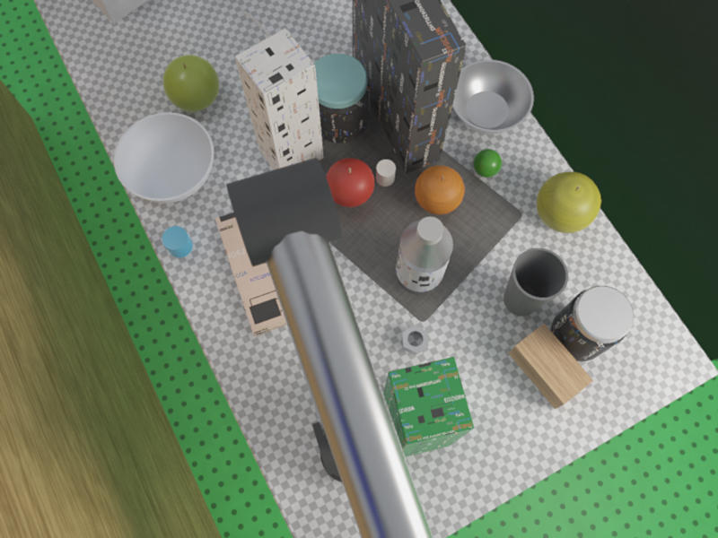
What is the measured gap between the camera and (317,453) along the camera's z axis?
2.831 feet

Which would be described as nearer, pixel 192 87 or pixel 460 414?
pixel 460 414

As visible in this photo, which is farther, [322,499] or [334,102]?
[334,102]

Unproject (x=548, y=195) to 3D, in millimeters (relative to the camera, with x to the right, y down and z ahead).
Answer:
(248, -97, 912)

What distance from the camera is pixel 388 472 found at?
15.59 inches

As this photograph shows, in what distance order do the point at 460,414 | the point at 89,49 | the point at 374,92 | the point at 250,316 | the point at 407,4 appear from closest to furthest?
the point at 460,414, the point at 407,4, the point at 250,316, the point at 374,92, the point at 89,49

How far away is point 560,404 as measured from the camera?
2.804 feet

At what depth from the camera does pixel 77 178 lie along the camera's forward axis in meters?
1.870

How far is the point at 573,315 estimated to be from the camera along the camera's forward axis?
827 mm

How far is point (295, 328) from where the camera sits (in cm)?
40.6

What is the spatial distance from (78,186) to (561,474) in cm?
142.6

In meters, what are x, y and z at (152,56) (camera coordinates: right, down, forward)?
(-0.312, -0.321, 1.054)

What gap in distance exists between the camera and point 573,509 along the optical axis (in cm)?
159.8

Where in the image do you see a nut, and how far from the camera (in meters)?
(419,333), 0.900 meters

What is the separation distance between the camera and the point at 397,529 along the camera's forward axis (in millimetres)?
393

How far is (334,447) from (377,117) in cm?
69.7

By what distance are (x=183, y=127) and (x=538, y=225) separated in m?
0.513

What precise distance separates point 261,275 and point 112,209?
1065mm

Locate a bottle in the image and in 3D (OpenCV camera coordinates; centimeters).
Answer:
(423,255), at (7.5, -1.5, 81.9)
